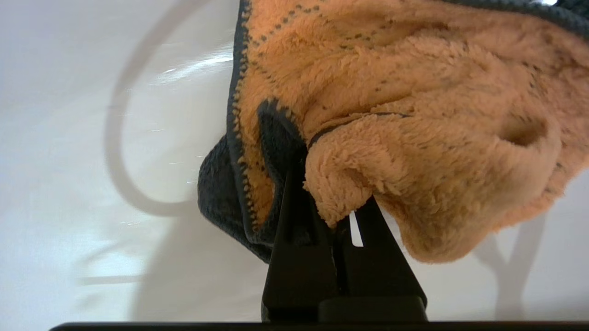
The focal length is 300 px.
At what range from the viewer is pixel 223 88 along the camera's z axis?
14.4cm

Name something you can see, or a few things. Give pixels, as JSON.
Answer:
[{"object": "towel", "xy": [414, 119]}]
